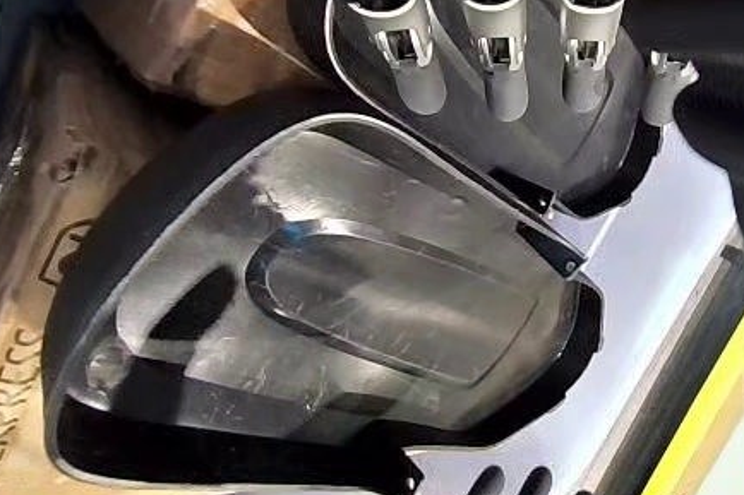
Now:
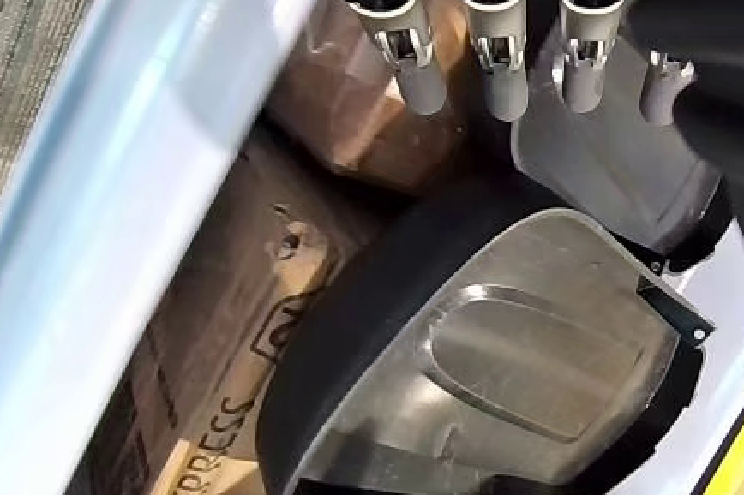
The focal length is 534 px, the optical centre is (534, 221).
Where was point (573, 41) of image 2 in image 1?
on the gripper
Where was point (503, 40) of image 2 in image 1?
on the gripper
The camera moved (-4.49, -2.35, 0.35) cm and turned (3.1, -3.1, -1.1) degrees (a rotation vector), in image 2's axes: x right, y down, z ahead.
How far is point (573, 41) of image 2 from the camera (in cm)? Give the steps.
Match in image 1: it moves with the camera, so can't triangulate
Estimated depth ≈ 15.9 cm
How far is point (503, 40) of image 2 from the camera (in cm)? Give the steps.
Match in image 1: it moves with the camera, so can't triangulate
Estimated depth ≈ 15.8 cm
